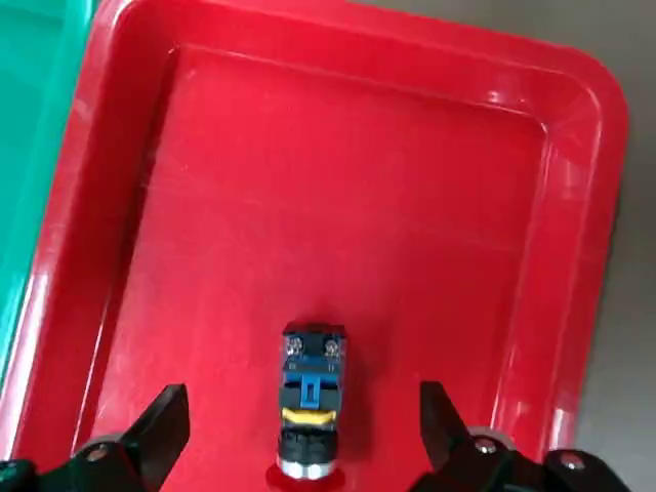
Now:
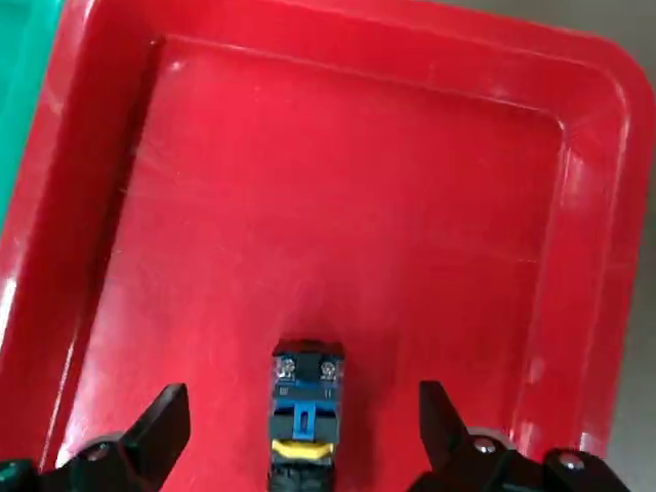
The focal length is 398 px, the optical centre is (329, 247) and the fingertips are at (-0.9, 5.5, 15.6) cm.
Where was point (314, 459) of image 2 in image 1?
[319, 425]
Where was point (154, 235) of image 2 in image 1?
[173, 227]
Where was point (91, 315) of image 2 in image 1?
[118, 300]
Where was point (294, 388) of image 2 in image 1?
[301, 363]
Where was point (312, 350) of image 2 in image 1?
[317, 330]
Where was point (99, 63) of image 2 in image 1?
[123, 72]
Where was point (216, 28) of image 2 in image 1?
[230, 39]
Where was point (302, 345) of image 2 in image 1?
[308, 328]
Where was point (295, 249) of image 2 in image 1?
[300, 240]
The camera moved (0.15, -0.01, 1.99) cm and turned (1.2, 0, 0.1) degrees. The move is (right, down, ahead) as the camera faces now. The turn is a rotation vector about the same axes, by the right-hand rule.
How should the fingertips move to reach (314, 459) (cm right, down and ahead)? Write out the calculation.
In image 1: (319, 425)
Lens distortion: small
With the camera's turn undone = (319, 425) rotated by (-1.2, 0, -0.1) degrees = (319, 435)
Parallax in y = 435 - 459 = -24 px
Pixels from centre = 435 - 247 = 188 px
Depth = (focal length · move down - pixels from centre · move ahead) / parallax = (398 · (-0.01) - 188 · 1.99) / (-24) = (-3.98 - 374.12) / (-24) = -378.1 / (-24) = 15.8 cm
Right of the camera = (x - centre x) · depth / focal length = (314 - 329) · 15.8 / 398 = -0.6 cm
Down from the camera = (y - centre y) · depth / focal length = (459 - 247) · 15.8 / 398 = 8.4 cm
From the fingertips = (right, down, depth) - fingertips = (-0.6, 8.4, 15.8) - (-0.9, 5.5, 15.6) = (0.3, 2.9, 0.2) cm
Is that point where the fingertips would close? no
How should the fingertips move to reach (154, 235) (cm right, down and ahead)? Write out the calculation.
In image 1: (173, 227)
Lens distortion: small
With the camera's turn undone = (173, 227) rotated by (-1.2, 0, -0.1) degrees = (173, 236)
Parallax in x = 173 - 154 = 19 px
Pixels from centre = 173 - 329 = -156 px
Depth = (focal length · move right - pixels from centre · move ahead) / parallax = (398 · 0.15 - (-156) · 1.99) / 19 = (59.7 - (-310.44)) / 19 = 370.14 / 19 = 19.5 cm
Right of the camera = (x - centre x) · depth / focal length = (154 - 329) · 19.5 / 398 = -8.6 cm
Down from the camera = (y - centre y) · depth / focal length = (235 - 247) · 19.5 / 398 = -0.6 cm
From the fingertips = (right, down, depth) - fingertips = (-8.6, -0.6, 19.5) - (-0.9, 5.5, 15.6) = (-7.7, -6.1, 3.9) cm
Is that point where the fingertips would close? no
